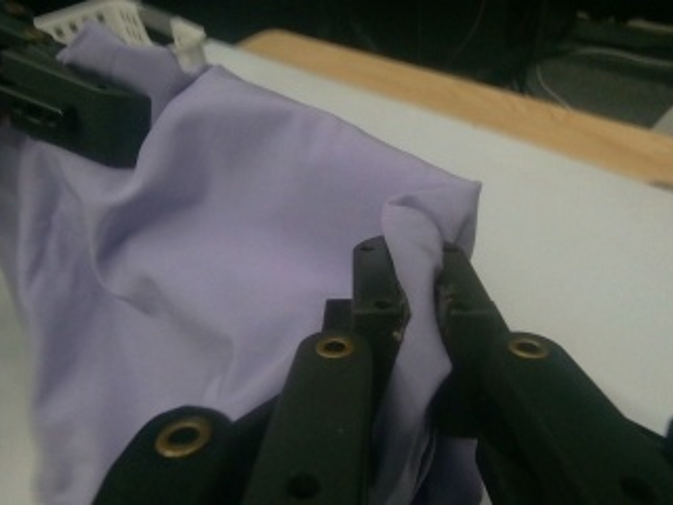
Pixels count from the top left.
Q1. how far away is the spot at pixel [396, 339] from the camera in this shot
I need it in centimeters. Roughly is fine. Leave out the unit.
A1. 8

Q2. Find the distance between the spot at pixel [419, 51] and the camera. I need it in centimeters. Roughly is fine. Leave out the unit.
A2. 145

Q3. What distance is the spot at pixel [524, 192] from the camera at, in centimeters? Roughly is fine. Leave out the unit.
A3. 32

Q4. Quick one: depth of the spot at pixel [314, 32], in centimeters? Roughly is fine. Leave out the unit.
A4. 155

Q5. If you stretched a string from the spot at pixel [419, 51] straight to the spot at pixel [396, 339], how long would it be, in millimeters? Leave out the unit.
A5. 1544

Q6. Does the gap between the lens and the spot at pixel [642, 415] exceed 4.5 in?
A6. yep

